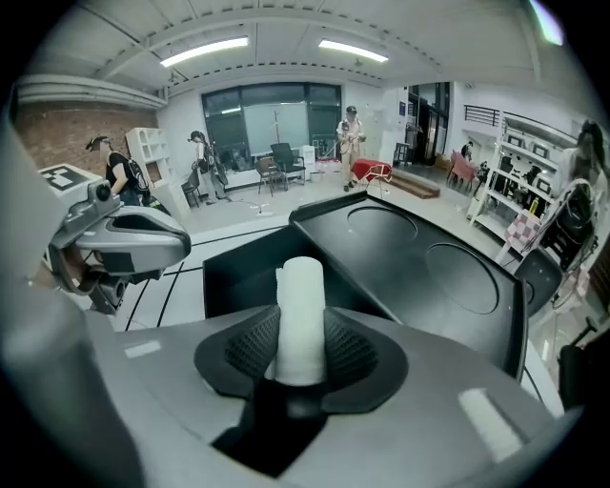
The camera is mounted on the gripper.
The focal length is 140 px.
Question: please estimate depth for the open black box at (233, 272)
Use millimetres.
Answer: 159 millimeters

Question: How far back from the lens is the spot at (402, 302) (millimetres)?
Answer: 82 millimeters

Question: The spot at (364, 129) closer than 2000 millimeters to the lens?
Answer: Nope

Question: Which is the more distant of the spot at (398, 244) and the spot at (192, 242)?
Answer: The spot at (192, 242)

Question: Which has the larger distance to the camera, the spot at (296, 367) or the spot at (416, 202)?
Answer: The spot at (416, 202)

